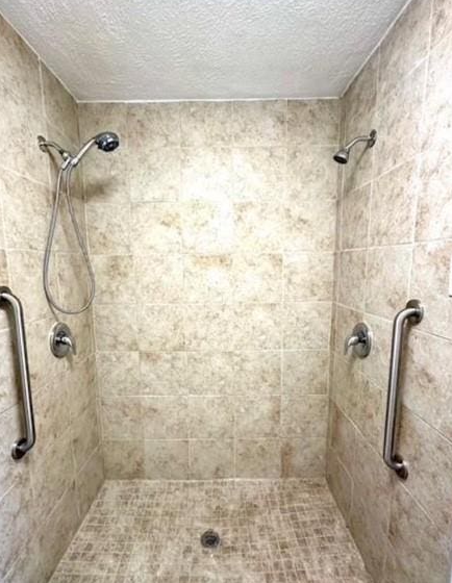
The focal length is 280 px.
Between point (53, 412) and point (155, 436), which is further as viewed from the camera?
point (155, 436)

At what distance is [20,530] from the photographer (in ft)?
3.14

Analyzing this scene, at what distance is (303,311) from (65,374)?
1.28m

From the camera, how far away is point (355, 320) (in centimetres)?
131

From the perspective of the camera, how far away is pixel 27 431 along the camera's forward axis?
0.94 metres

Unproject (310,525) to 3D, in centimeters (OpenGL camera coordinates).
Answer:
(43, -120, -137)

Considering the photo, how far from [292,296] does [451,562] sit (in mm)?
1130

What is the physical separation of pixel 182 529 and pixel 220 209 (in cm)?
167

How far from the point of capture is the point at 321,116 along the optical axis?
4.93 feet

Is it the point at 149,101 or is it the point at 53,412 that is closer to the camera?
the point at 53,412

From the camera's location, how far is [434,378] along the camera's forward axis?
32.5 inches

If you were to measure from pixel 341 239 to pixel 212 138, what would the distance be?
86 centimetres

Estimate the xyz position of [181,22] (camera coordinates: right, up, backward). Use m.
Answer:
(-0.16, 0.94, -1.02)

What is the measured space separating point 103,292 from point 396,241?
143 centimetres

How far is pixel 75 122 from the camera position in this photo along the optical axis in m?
1.47

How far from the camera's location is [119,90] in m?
1.39

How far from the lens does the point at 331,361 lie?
5.25 ft

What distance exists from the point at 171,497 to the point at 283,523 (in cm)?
64

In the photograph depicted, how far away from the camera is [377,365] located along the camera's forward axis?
3.73 feet

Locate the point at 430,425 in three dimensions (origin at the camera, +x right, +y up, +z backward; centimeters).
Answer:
(62, -41, -83)
